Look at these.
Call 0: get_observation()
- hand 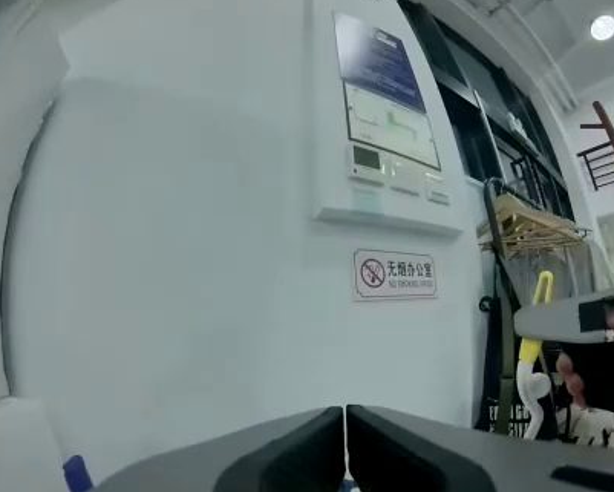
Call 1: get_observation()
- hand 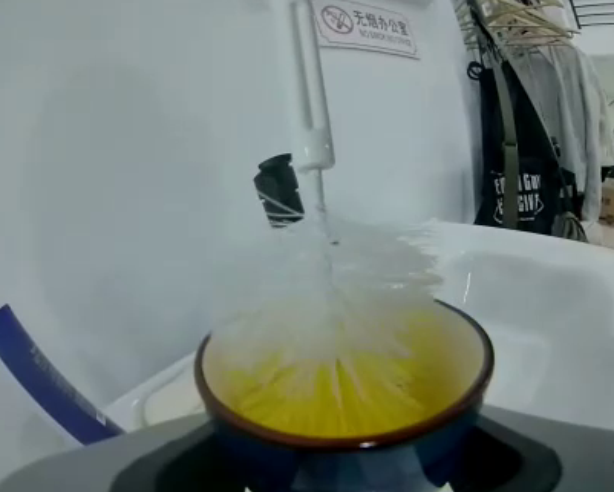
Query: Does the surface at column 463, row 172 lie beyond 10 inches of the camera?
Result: Yes.
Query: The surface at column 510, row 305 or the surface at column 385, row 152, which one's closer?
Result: The surface at column 510, row 305.
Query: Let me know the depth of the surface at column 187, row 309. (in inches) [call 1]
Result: About 11.8 inches.
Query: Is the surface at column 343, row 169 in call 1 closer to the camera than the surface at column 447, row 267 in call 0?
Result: Yes.
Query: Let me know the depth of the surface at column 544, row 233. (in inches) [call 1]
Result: About 15.1 inches.
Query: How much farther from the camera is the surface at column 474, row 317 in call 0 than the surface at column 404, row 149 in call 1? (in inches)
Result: 3.5 inches.
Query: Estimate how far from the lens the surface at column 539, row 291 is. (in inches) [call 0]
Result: About 5.2 inches.
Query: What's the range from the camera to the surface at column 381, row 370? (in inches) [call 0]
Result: About 16.8 inches.
